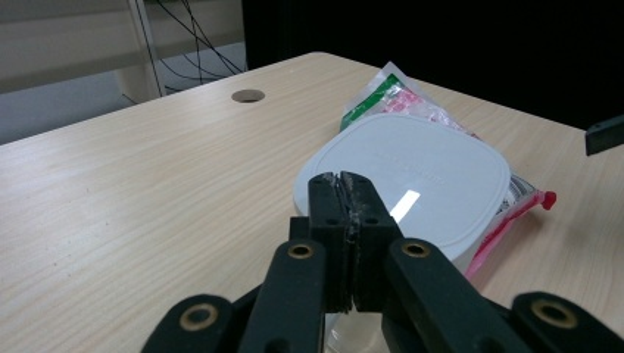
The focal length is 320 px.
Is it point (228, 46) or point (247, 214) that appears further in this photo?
point (228, 46)

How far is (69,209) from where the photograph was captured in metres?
0.274

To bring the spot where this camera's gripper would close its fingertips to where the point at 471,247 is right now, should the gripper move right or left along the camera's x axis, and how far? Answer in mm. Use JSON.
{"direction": "right", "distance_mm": 46}

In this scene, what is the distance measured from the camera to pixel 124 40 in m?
1.389

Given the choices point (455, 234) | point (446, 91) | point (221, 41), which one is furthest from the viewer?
point (221, 41)

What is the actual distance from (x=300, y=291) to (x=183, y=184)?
0.276 m

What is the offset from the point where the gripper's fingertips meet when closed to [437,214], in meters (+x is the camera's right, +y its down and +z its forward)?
(0.038, 0.007, 0.007)

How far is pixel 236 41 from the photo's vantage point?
168.6 cm

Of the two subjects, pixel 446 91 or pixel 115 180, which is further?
pixel 446 91

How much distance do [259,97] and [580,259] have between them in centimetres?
40.8

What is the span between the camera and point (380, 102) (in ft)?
1.120

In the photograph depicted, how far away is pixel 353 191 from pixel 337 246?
0.022 meters

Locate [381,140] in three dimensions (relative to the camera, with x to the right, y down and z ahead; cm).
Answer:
(3.6, -1.9, 16.7)

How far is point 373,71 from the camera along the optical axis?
22.63 inches

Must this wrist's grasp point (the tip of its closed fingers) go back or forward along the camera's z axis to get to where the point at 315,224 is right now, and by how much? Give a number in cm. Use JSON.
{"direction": "back", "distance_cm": 3.3}

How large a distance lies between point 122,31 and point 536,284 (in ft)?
5.436

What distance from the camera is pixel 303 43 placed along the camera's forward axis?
4.554ft

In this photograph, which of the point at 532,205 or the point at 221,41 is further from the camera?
the point at 221,41

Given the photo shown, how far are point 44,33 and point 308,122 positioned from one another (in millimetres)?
1388

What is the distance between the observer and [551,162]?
359mm

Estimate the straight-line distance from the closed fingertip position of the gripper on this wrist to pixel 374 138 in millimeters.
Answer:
65

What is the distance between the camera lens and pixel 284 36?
1.395 m

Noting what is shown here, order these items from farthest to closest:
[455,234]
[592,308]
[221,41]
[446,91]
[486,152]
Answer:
[221,41] > [446,91] > [592,308] > [486,152] > [455,234]

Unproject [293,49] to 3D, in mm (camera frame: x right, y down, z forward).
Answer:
(-82, -563, 1409)

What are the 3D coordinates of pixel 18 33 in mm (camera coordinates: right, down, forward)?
(-1089, -533, 1180)

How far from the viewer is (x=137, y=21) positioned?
4.504 feet

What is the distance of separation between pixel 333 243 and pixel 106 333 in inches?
7.43
